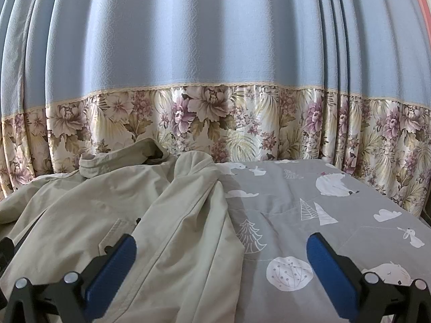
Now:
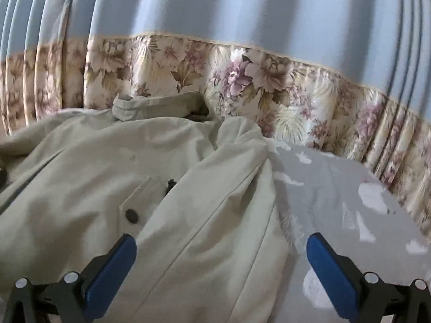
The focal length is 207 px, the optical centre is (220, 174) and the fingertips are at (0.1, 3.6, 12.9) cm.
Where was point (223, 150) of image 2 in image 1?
[176, 183]
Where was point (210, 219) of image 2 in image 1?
[171, 240]
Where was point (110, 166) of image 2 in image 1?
[86, 215]
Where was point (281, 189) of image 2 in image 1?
[237, 204]
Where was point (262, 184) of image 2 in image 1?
[214, 203]
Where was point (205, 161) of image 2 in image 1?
[161, 196]
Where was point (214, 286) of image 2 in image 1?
[184, 290]
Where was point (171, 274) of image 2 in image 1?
[146, 286]
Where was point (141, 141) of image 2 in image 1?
[107, 191]
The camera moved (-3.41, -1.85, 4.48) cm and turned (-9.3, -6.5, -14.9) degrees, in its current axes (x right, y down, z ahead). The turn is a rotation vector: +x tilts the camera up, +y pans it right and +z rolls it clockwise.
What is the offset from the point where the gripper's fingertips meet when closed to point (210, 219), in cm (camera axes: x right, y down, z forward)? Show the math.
Same point in image 1: (171, 240)
Lens distortion: too large to triangulate
Depth by eye ≈ 19.5 cm
Right of the camera = (x − centre x) × depth ÷ focal length = (210 − 220) × 19.5 ÷ 207 = -0.9 cm
Down from the camera = (y − centre y) × depth ÷ focal length = (219 − 174) × 19.5 ÷ 207 = 4.2 cm
From the fingertips = (right, down, depth) − fingertips = (-0.9, 4.2, 19.5) − (0.1, 3.6, 12.9) = (-1.0, 0.6, 6.6) cm
Would the fingertips close on that exact spot? no
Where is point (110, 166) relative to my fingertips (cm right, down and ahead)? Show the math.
Same point in image 1: (86, 215)
Lens distortion: too large to triangulate
Depth by eye ≈ 21.9 cm
Right of the camera ≈ -12.9 cm
Down from the camera ≈ -1.0 cm
From the fingertips = (right, down, depth) − fingertips = (-12.9, -1.0, 21.9) − (0.1, 3.6, 12.9) = (-13.0, -4.6, 9.0) cm
Would the fingertips close on that exact spot? no
